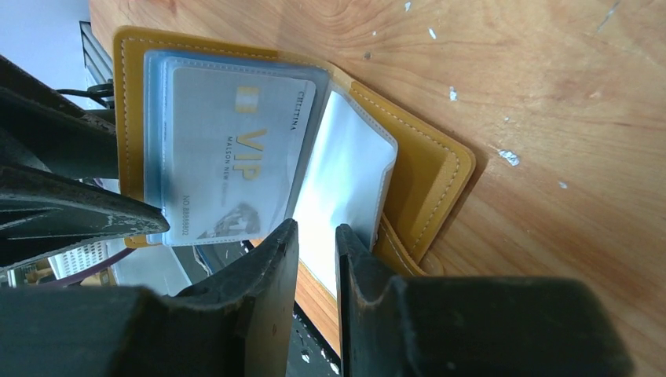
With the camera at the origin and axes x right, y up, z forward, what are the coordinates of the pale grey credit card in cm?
(-3.6, 3.0, 13.4)
